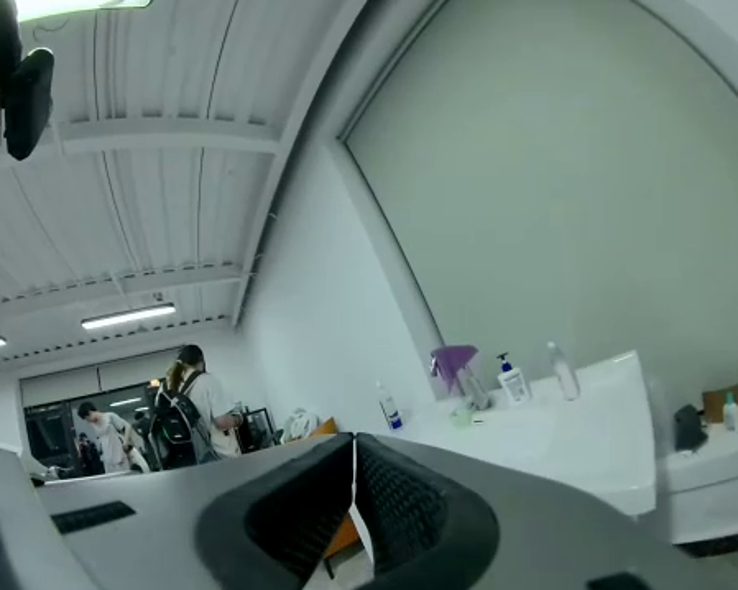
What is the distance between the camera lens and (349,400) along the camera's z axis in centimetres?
160.1

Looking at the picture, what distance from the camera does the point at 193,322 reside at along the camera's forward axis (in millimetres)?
3795

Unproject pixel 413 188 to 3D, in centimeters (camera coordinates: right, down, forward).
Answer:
(22.3, -53.7, 119.7)

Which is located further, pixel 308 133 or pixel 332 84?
pixel 308 133

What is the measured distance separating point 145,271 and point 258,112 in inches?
85.43

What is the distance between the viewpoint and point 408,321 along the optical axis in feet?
3.753

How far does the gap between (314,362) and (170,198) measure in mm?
1842

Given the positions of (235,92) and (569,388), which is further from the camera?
(235,92)

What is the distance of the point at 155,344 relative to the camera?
3.328 metres

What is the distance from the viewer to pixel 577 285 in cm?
70.6

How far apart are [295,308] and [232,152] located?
1.346 m

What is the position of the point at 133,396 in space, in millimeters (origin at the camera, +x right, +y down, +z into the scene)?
(-3941, 1656, 2985)

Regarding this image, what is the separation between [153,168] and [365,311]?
73.09 inches

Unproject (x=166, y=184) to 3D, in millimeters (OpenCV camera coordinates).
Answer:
(-1573, -895, 1547)

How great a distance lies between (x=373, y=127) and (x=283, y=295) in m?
1.563

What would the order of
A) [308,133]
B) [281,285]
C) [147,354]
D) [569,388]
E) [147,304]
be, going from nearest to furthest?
1. [569,388]
2. [308,133]
3. [281,285]
4. [147,304]
5. [147,354]

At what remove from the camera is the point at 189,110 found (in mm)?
1180

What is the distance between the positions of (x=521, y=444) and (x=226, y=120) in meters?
2.247

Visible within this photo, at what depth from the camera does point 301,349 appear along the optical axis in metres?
2.093

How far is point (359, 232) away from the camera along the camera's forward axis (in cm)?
129.7

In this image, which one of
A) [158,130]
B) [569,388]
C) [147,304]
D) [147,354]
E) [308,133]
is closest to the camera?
[569,388]

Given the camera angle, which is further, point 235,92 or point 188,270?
point 188,270

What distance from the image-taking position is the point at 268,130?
1.531 metres
